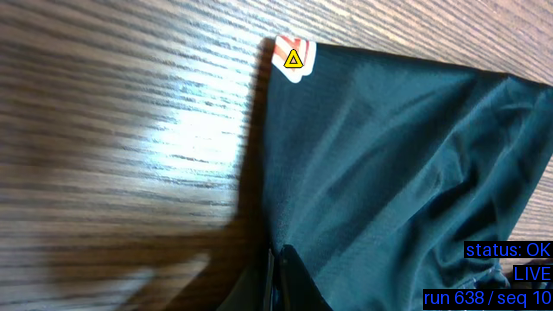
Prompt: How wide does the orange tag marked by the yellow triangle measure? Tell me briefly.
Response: Just about 1.5 cm.

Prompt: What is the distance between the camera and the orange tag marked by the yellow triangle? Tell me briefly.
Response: I'd say 10.1 cm.

